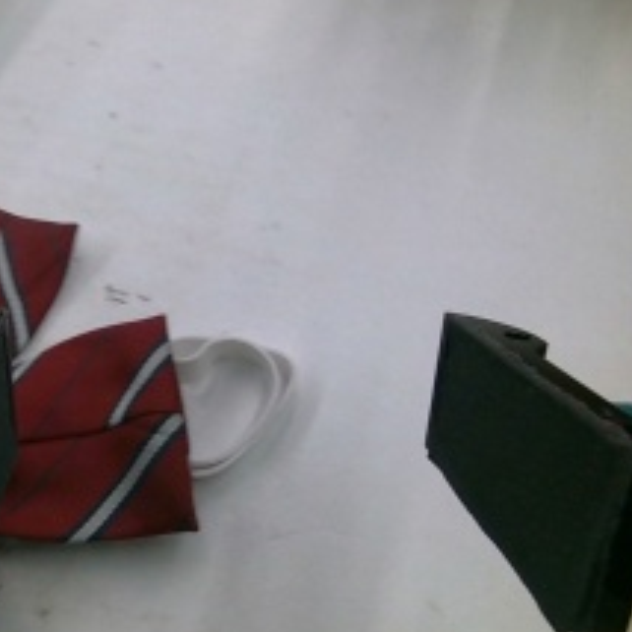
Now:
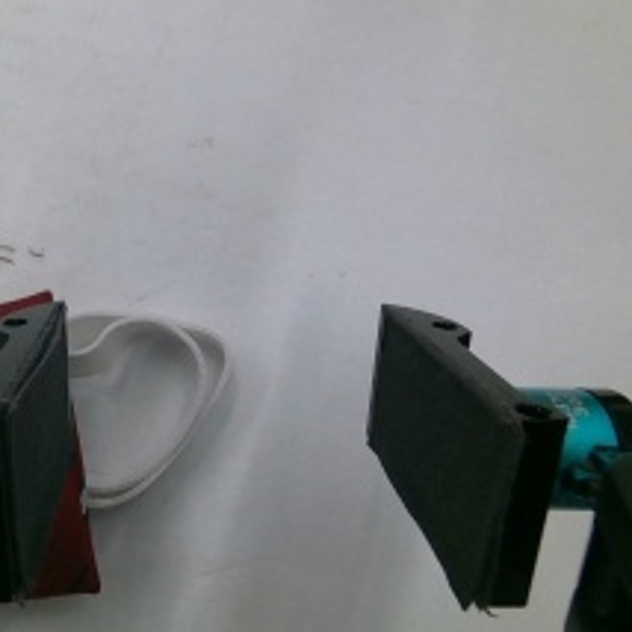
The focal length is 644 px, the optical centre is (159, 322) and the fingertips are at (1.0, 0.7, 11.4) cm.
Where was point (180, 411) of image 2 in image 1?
[254, 414]
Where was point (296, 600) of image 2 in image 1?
[346, 560]
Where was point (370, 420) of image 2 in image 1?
[429, 432]
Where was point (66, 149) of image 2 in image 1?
[167, 225]
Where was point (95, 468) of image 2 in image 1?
[187, 453]
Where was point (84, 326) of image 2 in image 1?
[186, 344]
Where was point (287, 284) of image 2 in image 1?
[336, 328]
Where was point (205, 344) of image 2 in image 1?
[277, 362]
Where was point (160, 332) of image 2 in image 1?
[244, 351]
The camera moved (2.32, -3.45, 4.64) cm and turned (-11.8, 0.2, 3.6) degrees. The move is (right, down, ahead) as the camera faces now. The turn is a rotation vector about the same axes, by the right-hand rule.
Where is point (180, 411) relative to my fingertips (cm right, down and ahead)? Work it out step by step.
In image 1: (254, 414)
Lens distortion: small
With the camera's turn undone = (254, 414) rotated by (11.8, -0.2, -3.6) degrees = (252, 275)
Parallax in y = 275 − 411 = -136 px
Pixels from centre = 275 − 322 = -47 px
Depth = (focal length × move down − pixels from centre × move ahead) / parallax = (644 × (-3.45) − (-47) × 4.64) / (-136) = (-2221.8 − (-218.08)) / (-136) = -2003.72 / (-136) = 14.7 cm
Right of the camera = (x − centre x) × depth / focal length = (180 − 159) × 14.7 / 644 = 0.5 cm
Down from the camera = (y − centre y) × depth / focal length = (411 − 322) × 14.7 / 644 = 2.0 cm
From the fingertips = (right, down, depth) − fingertips = (0.5, 2.0, 14.7) − (1.0, 0.7, 11.4) = (-0.5, 1.3, 3.3) cm
Between the fingers? no
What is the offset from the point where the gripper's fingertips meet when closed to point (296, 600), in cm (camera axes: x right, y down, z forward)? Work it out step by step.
In image 1: (346, 560)
Lens distortion: small
With the camera's turn undone = (346, 560) rotated by (11.8, -0.2, -3.6) degrees = (344, 407)
Parallax in y = 407 − 600 = -193 px
Pixels from centre = 407 − 322 = 85 px
Depth = (focal length × move down − pixels from centre × move ahead) / parallax = (644 × (-3.45) − 85 × 4.64) / (-193) = (-2221.8 − 394.4) / (-193) = -2616.2 / (-193) = 13.6 cm
Right of the camera = (x − centre x) × depth / focal length = (296 − 159) × 13.6 / 644 = 2.9 cm
Down from the camera = (y − centre y) × depth / focal length = (600 − 322) × 13.6 / 644 = 5.9 cm
From the fingertips = (right, down, depth) − fingertips = (2.9, 5.9, 13.6) − (1.0, 0.7, 11.4) = (1.9, 5.2, 2.2) cm
Between the fingers? no
